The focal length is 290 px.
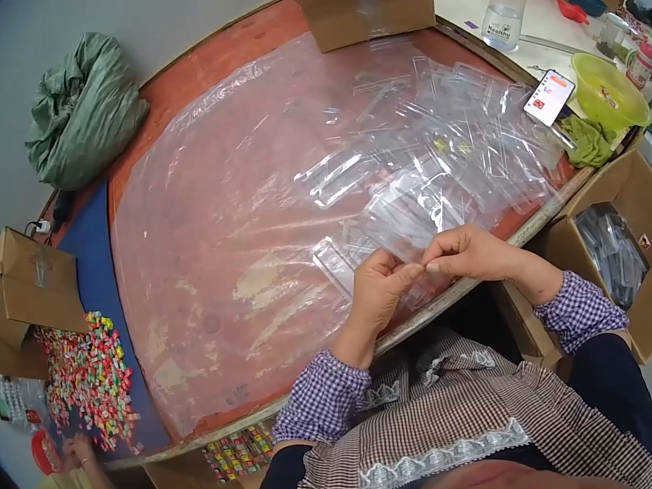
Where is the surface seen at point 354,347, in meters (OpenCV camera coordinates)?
(0.032, 0.127, 0.335)

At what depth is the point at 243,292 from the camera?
478 millimetres

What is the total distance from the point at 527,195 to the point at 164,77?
118.3 cm

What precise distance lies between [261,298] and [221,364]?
148 mm

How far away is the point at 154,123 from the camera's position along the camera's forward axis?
711 millimetres

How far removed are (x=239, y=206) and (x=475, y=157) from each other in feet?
1.447

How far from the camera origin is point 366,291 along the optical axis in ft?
1.078

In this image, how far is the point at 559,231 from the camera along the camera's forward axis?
349 millimetres

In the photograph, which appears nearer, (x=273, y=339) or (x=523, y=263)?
(x=523, y=263)

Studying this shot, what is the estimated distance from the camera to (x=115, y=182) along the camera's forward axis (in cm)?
68.2

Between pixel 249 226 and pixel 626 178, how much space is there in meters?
0.863

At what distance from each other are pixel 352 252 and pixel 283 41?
0.675 m

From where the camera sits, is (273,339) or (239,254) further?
(239,254)

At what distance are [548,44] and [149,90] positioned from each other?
1344 millimetres

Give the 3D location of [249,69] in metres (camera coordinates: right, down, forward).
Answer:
(-0.222, -0.462, 0.642)

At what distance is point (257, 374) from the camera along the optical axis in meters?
0.430

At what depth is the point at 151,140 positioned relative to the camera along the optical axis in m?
0.687

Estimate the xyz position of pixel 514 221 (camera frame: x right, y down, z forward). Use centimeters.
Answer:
(29.9, -3.5, 38.1)

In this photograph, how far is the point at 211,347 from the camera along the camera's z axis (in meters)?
0.468

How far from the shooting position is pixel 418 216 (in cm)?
42.3
